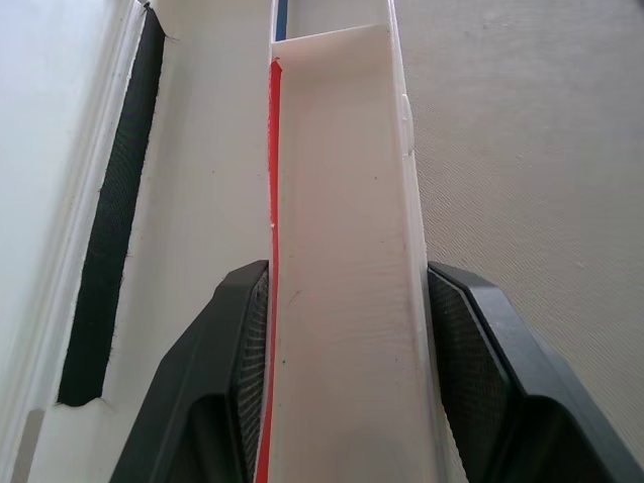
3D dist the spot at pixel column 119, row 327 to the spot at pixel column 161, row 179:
50mm
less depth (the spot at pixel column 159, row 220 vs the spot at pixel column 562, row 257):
the spot at pixel column 159, row 220
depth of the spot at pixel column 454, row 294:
76mm
